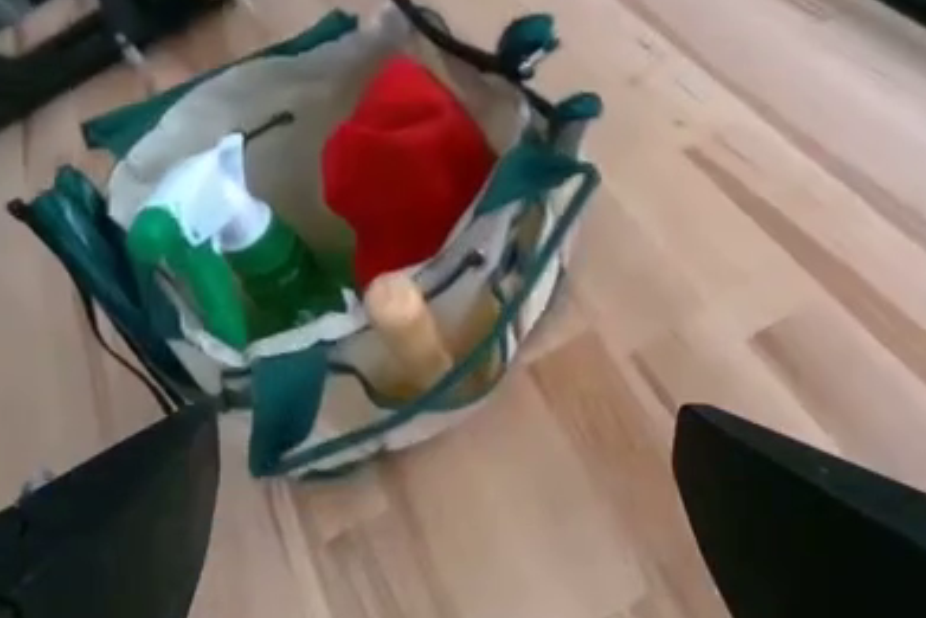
claw alignment to the red knit (m) = left by 0.005, then up by 0.008
the green spray bottle L/R of the fingertips = left
gripper tip distance to the wooden handle (m) = 0.099
the red knit forward distance from tips along the gripper's axis (m) = 0.171
the bag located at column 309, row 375 left or right of hand = left
